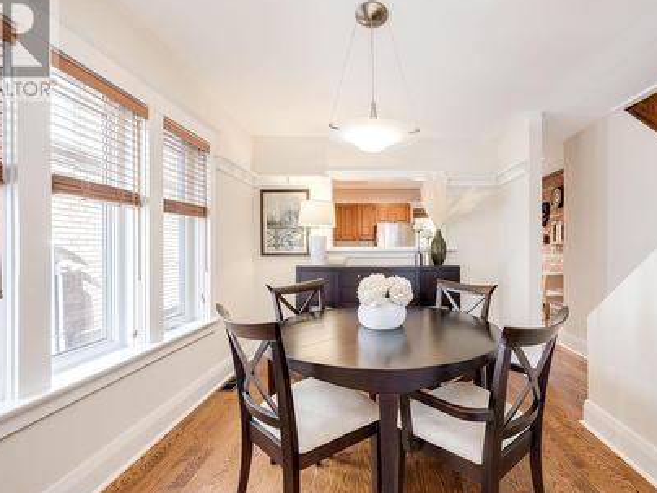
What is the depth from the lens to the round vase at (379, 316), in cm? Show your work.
Edge pixels: (357, 318), (406, 315)
Physical size across the line of sight ≈ 25.5 cm
Apparent size = √((406 − 357)² + (318 − 315)²) = 49 px
Focal length ≈ 340 px
Depth = focal length × physical size ÷ apparent size = 340 × 25.5 ÷ 49 = 176.9 cm
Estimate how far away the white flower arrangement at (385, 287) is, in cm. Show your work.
Edge pixels: (356, 289), (413, 290)
Physical size across the line of sight ≈ 29.1 cm
Apparent size = √((413 − 356)² + (290 − 289)²) = 57 px
Depth = focal length × physical size ÷ apparent size = 340 × 29.1 ÷ 57 = 173.6 cm
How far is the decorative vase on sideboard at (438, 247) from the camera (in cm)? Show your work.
Edge pixels: (438, 229), (438, 265)
Physical size across the line of sight ≈ 38.1 cm
Apparent size = 265 − 229 = 36 px
Depth = focal length × physical size ÷ apparent size = 340 × 38.1 ÷ 36 = 359.8 cm
